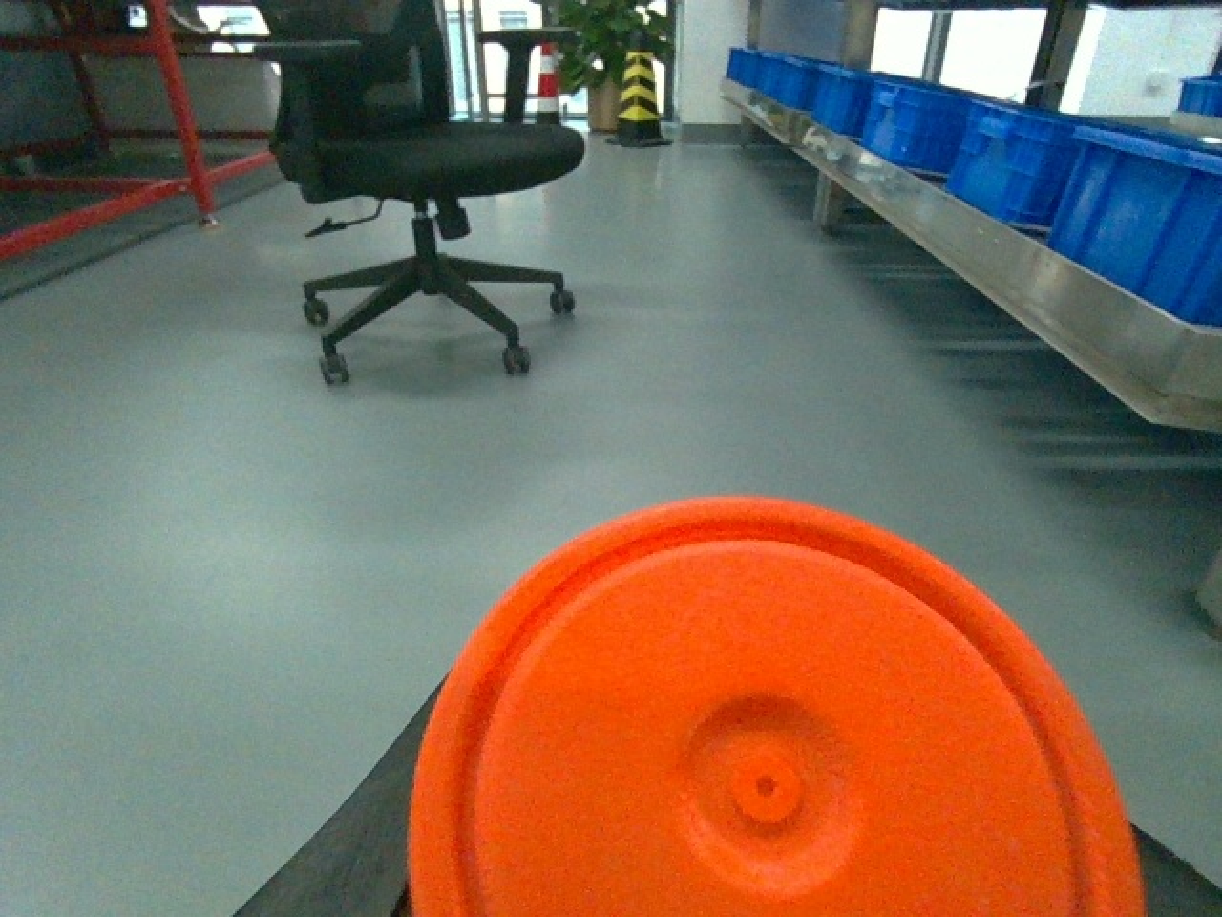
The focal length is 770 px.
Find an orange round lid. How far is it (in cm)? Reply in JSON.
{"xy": [739, 705], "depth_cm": 6.8}
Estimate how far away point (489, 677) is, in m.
0.07
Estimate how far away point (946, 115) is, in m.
1.55
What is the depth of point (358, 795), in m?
0.09
